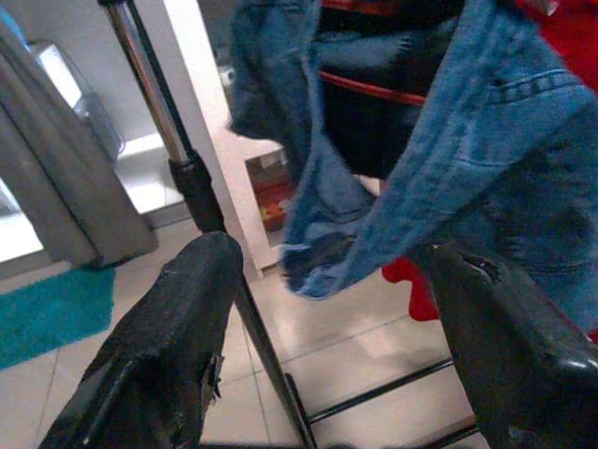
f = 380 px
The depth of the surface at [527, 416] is 61 mm.
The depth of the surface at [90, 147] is 1048 mm.
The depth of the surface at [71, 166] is 1040 mm.
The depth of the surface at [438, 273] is 89 mm.
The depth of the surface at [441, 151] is 207 mm.
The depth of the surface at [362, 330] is 1010 mm.
